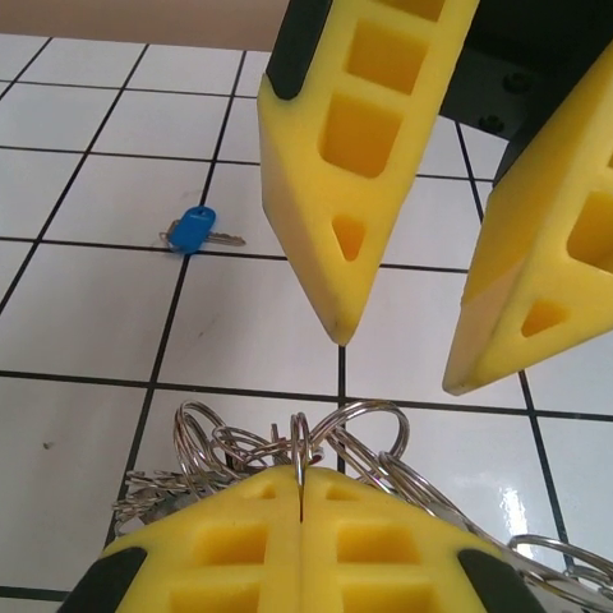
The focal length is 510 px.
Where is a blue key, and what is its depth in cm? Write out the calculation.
Location: (190, 230)
Edges: (179, 220), (205, 239)
Apparent span = sqrt((205 - 179)**2 + (239 - 220)**2) = 32 px
Physical span ~ 2.2 cm
Depth = focal length * physical span / apparent span = 510 * 2.2 / 32 = 35.1 cm
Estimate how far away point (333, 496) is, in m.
0.082
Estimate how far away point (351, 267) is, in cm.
7.5
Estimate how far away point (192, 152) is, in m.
0.400
